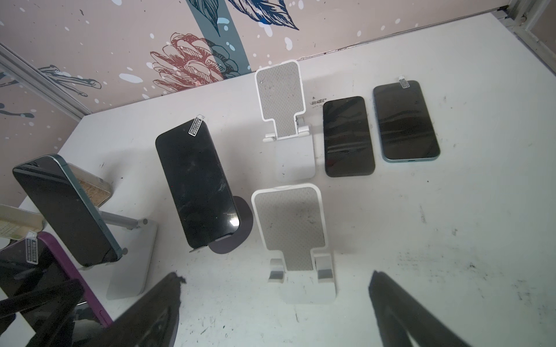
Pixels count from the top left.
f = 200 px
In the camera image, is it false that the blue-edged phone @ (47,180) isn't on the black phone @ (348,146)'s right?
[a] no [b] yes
[a]
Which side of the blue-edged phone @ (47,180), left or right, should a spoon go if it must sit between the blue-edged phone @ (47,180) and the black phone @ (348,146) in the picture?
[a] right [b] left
[a]
